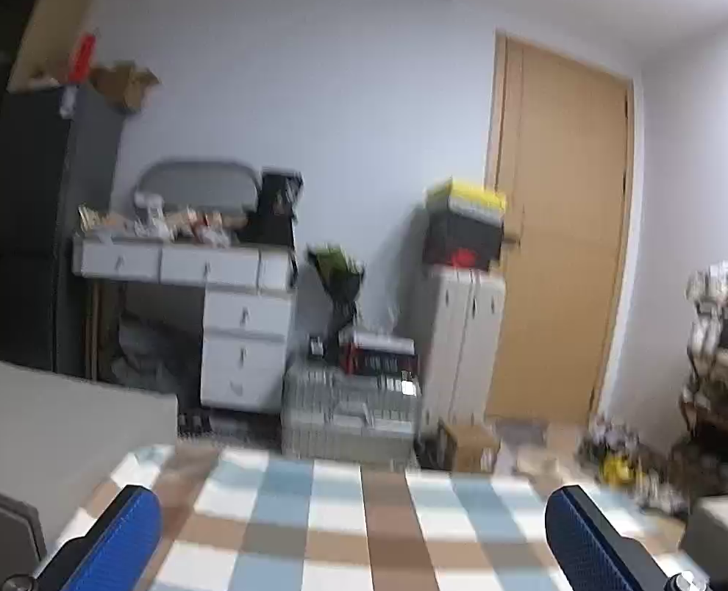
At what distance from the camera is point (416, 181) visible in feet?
7.167

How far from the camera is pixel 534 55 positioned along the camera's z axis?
2.196m

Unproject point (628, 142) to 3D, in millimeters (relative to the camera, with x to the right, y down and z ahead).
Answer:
(1557, -969, 2266)

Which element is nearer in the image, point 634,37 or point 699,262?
point 699,262

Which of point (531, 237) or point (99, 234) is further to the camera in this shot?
point (531, 237)

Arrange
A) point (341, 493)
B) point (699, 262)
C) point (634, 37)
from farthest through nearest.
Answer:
point (634, 37), point (699, 262), point (341, 493)

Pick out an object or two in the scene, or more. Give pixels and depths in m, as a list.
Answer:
- beige cabinet (5,427): 0.408 m
- white desk (205,270): 1.657 m
- wooden door (559,227): 2.272 m

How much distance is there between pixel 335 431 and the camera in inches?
58.94

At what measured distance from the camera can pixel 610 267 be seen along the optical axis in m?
2.310

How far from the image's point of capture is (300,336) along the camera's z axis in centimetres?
205.7

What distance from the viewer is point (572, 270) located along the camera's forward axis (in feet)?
7.525

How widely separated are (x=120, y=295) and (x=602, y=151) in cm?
269.8

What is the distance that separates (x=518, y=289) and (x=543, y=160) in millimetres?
722

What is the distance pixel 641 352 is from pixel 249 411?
2.028 meters

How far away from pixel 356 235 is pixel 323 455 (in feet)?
3.567

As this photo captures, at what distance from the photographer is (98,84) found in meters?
1.840

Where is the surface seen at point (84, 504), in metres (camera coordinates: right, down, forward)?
(-0.286, 0.202, 0.359)

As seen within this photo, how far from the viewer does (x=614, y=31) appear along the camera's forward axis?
2.053 meters
